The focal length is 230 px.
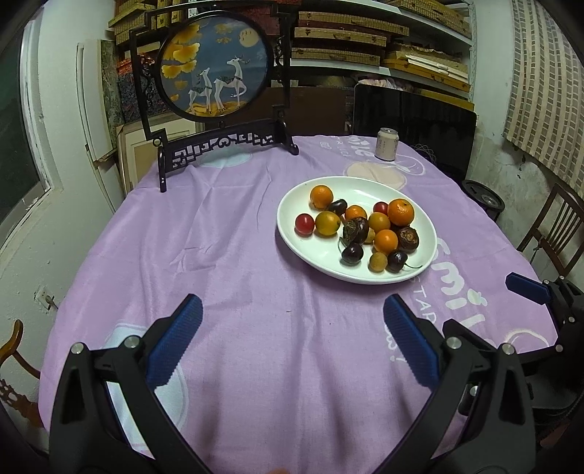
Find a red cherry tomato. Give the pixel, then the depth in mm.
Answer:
[304, 223], 325 mm

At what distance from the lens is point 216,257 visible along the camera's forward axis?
1.004 feet

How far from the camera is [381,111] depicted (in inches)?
43.43

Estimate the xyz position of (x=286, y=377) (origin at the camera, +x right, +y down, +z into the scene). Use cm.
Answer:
(-0.5, 14.4, 18.7)

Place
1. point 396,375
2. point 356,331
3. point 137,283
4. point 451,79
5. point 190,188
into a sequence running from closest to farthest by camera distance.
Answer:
point 396,375, point 356,331, point 137,283, point 190,188, point 451,79

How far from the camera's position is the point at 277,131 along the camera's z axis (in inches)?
24.56

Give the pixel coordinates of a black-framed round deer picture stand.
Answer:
[217,73]

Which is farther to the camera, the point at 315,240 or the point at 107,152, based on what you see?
the point at 107,152

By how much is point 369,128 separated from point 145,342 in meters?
1.384

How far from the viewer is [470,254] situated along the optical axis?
0.303 meters

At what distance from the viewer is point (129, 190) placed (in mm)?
1216

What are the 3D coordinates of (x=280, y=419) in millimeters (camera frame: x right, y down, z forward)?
(-10, 173, 152)

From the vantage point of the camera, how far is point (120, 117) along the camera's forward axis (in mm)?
1054

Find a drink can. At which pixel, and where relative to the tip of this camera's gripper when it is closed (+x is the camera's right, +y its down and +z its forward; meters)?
[387,144], offset (0.273, -0.282, 0.436)

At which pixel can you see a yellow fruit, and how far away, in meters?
[327, 223], 0.319 meters

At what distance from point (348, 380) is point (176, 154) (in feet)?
1.976

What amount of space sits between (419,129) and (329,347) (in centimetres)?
143.3

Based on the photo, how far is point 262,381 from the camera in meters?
0.183

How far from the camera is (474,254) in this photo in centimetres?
30.2

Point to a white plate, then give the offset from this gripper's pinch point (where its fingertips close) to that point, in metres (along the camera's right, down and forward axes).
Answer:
(292, 204), offset (0.001, -0.079, 0.241)

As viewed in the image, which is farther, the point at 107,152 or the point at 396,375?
the point at 107,152

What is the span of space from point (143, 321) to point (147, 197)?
342mm
